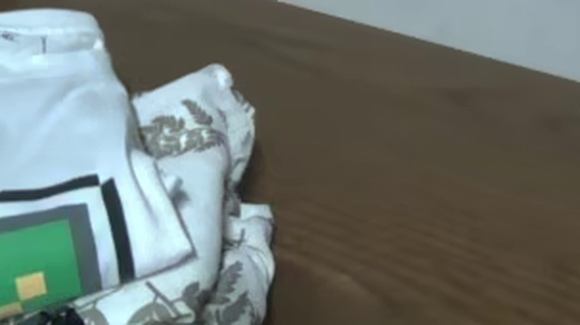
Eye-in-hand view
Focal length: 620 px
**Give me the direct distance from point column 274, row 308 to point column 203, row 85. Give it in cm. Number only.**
13.3

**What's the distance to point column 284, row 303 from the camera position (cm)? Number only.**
32.5

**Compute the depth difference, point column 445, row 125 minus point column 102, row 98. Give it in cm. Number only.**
17.4

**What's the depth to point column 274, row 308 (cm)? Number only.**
32.2

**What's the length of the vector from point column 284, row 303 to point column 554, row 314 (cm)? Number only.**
14.8

